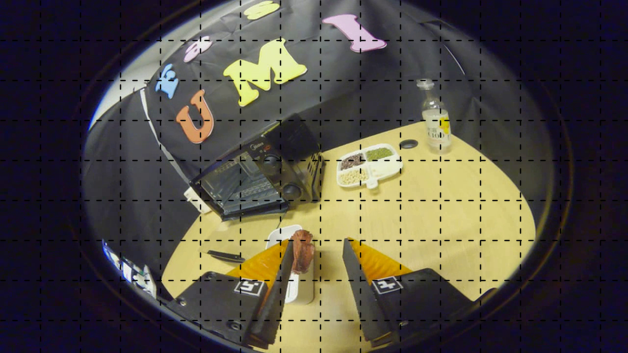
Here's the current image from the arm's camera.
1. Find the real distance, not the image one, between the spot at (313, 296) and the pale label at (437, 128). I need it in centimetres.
42.3 centimetres
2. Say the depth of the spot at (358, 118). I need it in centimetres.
57.5 centimetres
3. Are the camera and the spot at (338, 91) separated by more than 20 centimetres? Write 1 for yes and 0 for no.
1
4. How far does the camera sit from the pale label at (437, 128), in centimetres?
25.1 centimetres
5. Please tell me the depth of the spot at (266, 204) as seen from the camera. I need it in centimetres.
37.4 centimetres
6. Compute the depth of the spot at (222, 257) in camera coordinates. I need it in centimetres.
25.0 centimetres
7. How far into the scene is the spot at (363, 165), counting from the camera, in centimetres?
37.1 centimetres
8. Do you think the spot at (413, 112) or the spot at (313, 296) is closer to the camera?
the spot at (313, 296)
